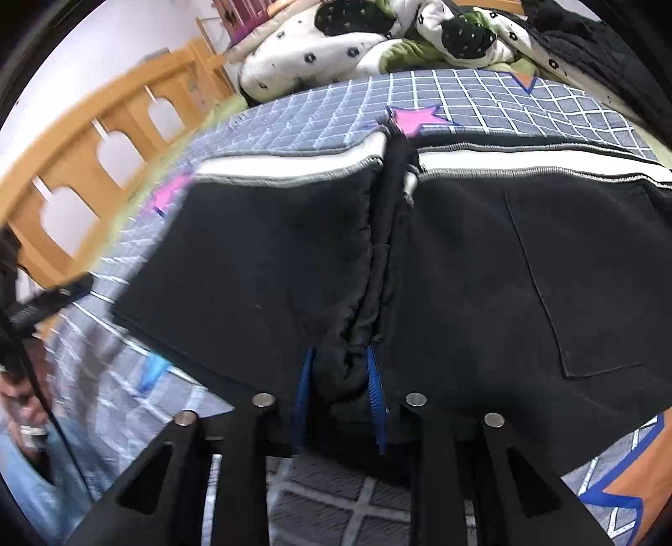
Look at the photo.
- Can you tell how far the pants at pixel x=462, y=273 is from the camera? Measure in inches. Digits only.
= 5.3
